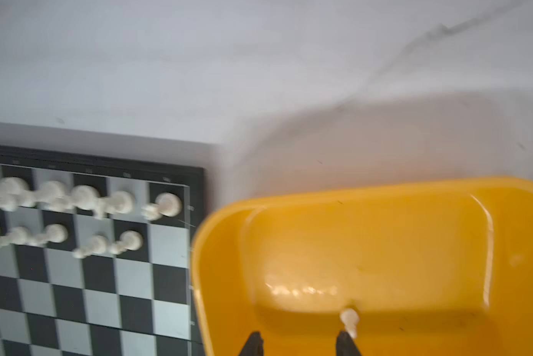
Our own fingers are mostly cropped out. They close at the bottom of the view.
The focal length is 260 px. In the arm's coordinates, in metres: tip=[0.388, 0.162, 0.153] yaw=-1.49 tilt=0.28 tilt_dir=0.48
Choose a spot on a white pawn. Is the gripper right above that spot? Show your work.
White pawn: pixel (131, 239)
Spot straight below the gripper: (313, 226)
Offset right in the picture ≈ -0.158 m
Offset up in the picture ≈ -0.010 m
Picture right, in the arm's axes = (cos(yaw), sin(yaw)) = (cos(-1.49), sin(-1.49)) = (0.081, -0.997)
Picture up, in the arm's axes = (-sin(yaw), cos(yaw)) = (0.997, 0.081)
Move = offset right × picture right + offset up × picture up = -0.158 × (0.081, -0.997) + (-0.010) × (0.997, 0.081) = (-0.023, 0.157) m
Target = tip + move = (0.388, 0.162) + (-0.023, 0.157) = (0.365, 0.319) m
Length of the move = √((-0.023)² + 0.157²) = 0.159 m
Lined up (within 0.02 m)? 0.159 ≥ 0.02, so no
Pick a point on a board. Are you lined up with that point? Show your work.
Board: pixel (90, 324)
Spot straight below the gripper: (313, 226)
Offset right in the picture ≈ -0.220 m
Offset up in the picture ≈ -0.098 m
Picture right, in the arm's axes = (cos(yaw), sin(yaw)) = (cos(-1.49), sin(-1.49)) = (0.081, -0.997)
Picture up, in the arm's axes = (-sin(yaw), cos(yaw)) = (0.997, 0.081)
Move = offset right × picture right + offset up × picture up = -0.220 × (0.081, -0.997) + (-0.098) × (0.997, 0.081) = (-0.116, 0.211) m
Target = tip + move = (0.388, 0.162) + (-0.116, 0.211) = (0.272, 0.373) m
Length of the move = √((-0.116)² + 0.211²) = 0.241 m
Lined up (within 0.02 m)? 0.241 ≥ 0.02, so no
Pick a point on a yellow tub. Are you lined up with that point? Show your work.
Yellow tub: pixel (454, 262)
Spot straight below the gripper: (313, 226)
Offset right in the picture ≈ 0.122 m
Offset up in the picture ≈ -0.028 m
Picture right, in the arm's axes = (cos(yaw), sin(yaw)) = (cos(-1.49), sin(-1.49)) = (0.081, -0.997)
Picture up, in the arm's axes = (-sin(yaw), cos(yaw)) = (0.997, 0.081)
Move = offset right × picture right + offset up × picture up = 0.122 × (0.081, -0.997) + (-0.028) × (0.997, 0.081) = (-0.018, -0.124) m
Target = tip + move = (0.388, 0.162) + (-0.018, -0.124) = (0.370, 0.038) m
Length of the move = √((-0.018)² + (-0.124)²) = 0.125 m
Lined up (within 0.02 m)? 0.125 ≥ 0.02, so no
